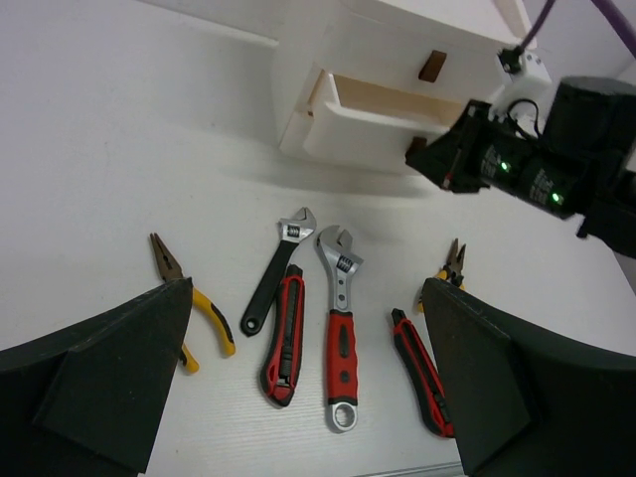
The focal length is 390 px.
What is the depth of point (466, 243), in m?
0.617
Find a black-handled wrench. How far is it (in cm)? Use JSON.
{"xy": [296, 228], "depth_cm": 50.4}
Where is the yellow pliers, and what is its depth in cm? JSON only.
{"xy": [169, 267], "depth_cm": 42.0}
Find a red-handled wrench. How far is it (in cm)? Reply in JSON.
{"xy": [341, 262], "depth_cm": 50.0}
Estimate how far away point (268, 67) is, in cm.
65.2
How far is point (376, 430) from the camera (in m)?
0.422
